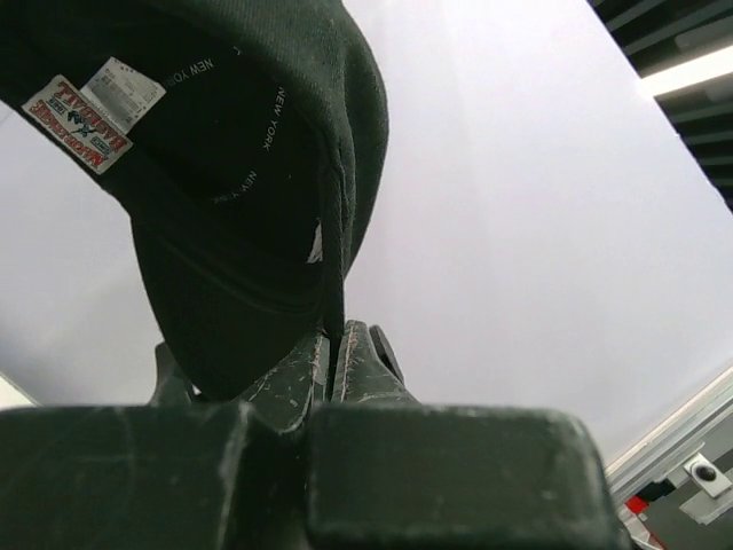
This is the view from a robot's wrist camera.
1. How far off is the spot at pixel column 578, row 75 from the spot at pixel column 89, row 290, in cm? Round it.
approximately 78 cm
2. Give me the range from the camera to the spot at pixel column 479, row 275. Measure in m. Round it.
approximately 0.68 m
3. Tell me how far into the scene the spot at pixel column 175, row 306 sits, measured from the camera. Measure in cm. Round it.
approximately 21 cm
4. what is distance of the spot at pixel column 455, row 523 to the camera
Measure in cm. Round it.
approximately 3 cm
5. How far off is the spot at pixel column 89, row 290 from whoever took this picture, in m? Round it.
approximately 0.67 m
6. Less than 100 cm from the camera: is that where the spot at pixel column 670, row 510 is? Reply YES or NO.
YES
